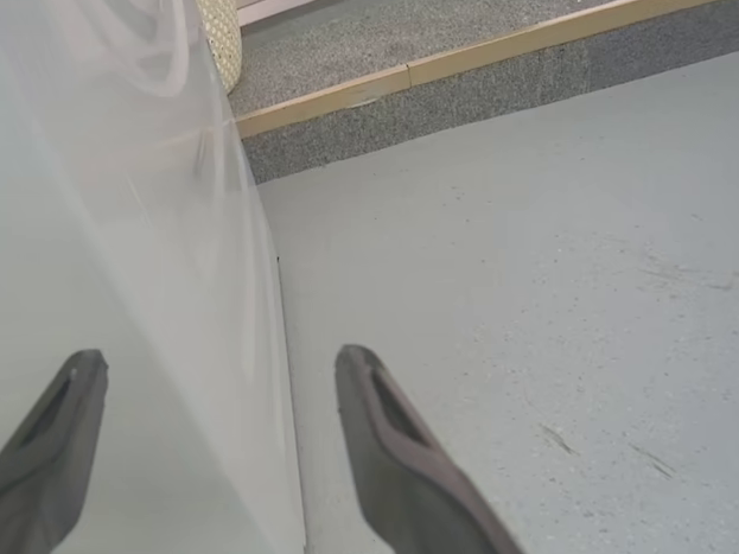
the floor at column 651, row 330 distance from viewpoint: 623 millimeters
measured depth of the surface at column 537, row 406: 575 millimeters
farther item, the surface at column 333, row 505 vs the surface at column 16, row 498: The surface at column 333, row 505
